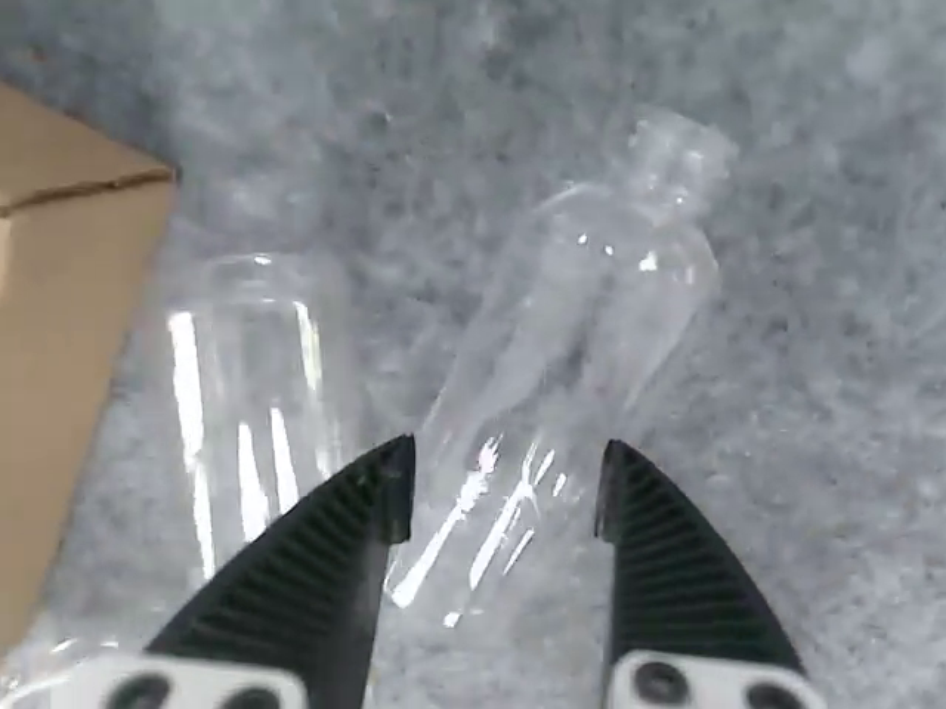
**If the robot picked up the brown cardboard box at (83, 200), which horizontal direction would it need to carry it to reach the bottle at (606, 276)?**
Right

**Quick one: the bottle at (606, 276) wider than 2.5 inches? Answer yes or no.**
No

